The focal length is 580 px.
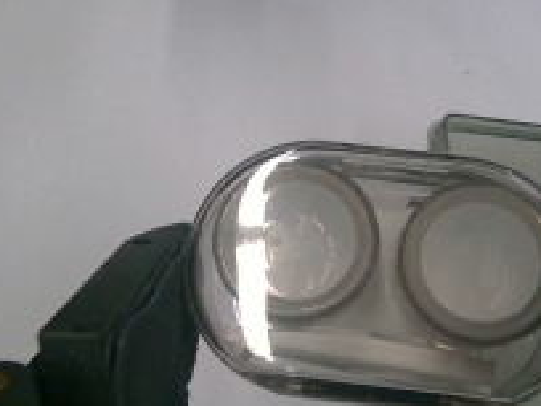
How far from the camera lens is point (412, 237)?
0.082 metres

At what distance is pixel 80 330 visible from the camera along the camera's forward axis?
6.9 centimetres

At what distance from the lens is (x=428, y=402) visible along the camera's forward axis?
0.081 meters

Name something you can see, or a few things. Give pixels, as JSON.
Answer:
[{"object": "glossy clear plastic case", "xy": [385, 290]}]

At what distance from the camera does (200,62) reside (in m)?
0.252

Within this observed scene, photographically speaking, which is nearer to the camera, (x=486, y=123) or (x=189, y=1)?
(x=486, y=123)

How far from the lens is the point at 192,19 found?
0.864 ft

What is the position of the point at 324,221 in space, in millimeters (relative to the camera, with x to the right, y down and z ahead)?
(8, 3, 85)

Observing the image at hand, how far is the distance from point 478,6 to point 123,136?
0.635ft

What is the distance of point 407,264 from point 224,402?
12.2 cm

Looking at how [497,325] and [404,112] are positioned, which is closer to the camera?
[497,325]

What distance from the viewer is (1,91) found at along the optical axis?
0.233 meters

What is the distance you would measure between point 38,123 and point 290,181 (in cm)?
16.9

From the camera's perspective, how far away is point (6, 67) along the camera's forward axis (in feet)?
0.784

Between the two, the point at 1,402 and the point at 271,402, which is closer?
the point at 1,402

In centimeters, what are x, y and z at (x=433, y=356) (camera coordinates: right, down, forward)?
(2.3, 2.2, 8.0)

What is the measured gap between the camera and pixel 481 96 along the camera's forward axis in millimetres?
264

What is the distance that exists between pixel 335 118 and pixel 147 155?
7.9 centimetres
